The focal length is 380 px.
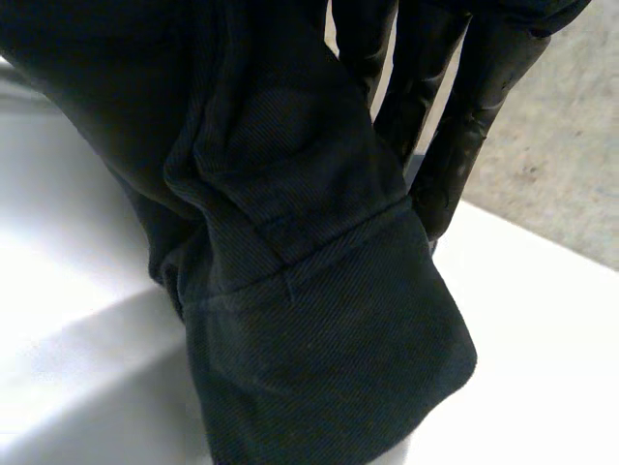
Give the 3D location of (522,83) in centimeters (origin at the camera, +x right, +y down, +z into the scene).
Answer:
(29.0, -19.4, 50.5)

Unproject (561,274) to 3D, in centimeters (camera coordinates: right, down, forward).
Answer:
(24.0, 4.3, 35.6)

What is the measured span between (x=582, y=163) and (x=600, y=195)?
0.05 metres

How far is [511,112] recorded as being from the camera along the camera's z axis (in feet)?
1.70

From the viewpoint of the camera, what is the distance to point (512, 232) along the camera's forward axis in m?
0.47

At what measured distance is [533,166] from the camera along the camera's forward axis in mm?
518

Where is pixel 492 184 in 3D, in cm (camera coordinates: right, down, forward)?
(26.8, -6.4, 54.5)

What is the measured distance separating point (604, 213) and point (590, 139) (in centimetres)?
9.8

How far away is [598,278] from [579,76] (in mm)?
258

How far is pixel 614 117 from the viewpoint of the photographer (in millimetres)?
468

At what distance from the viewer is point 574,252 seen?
0.51 meters

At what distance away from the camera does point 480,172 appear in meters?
0.55

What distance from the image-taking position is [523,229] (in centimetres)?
53.7

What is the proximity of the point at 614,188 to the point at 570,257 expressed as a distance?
4.33 inches

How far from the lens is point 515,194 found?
1.751 feet

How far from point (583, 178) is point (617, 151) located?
46 millimetres

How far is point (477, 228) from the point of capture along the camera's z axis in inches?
16.40
